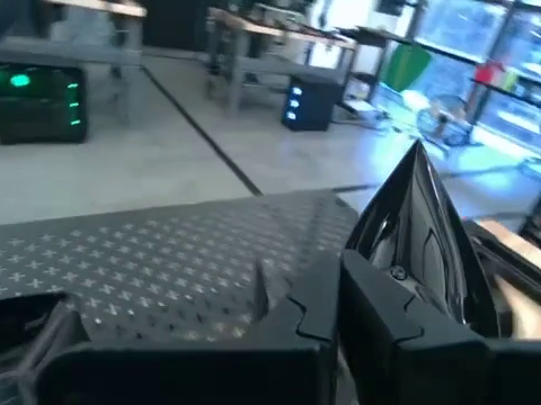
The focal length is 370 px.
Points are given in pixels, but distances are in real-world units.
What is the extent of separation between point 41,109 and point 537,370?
2770 mm

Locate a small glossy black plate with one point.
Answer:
(423, 241)

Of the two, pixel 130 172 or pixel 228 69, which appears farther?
pixel 228 69

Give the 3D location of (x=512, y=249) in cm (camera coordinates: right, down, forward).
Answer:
(43.9, 8.5, 61.8)

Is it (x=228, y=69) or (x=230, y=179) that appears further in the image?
(x=228, y=69)

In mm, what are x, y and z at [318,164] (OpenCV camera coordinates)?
(396, -307, 2967)

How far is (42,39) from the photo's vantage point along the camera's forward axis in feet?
7.823

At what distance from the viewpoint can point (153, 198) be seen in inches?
83.53

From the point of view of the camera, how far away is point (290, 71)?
3.448 m

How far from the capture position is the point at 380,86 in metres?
4.440

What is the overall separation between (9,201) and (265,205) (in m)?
1.982

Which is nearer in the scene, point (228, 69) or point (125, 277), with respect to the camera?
point (125, 277)

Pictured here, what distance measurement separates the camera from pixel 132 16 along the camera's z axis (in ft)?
8.356

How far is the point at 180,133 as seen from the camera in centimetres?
296.0

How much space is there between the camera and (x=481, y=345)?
0.112ft

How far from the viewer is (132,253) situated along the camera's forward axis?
24.3 centimetres

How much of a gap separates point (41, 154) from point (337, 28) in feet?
9.556

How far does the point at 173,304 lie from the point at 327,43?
366.8 centimetres
